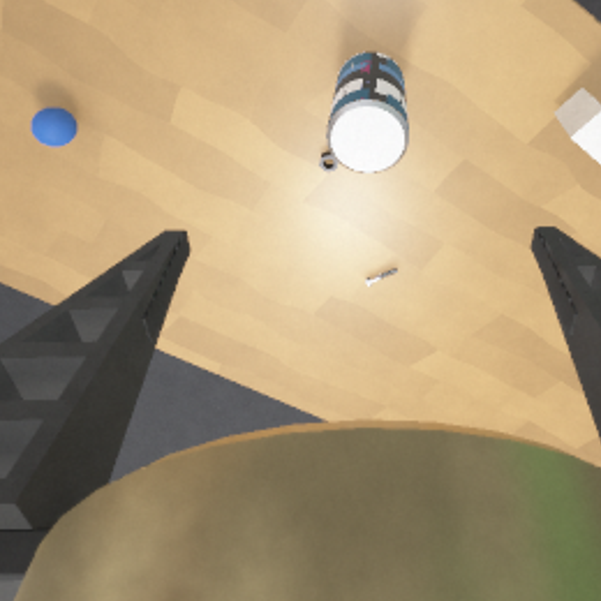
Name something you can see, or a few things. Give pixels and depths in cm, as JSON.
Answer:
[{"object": "ball", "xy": [54, 125], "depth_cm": 50.8}, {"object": "can", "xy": [368, 114], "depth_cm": 36.1}]

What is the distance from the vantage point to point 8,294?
5.644 feet

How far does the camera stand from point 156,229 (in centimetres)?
63.3

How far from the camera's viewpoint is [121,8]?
0.445 meters

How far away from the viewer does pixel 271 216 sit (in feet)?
1.955
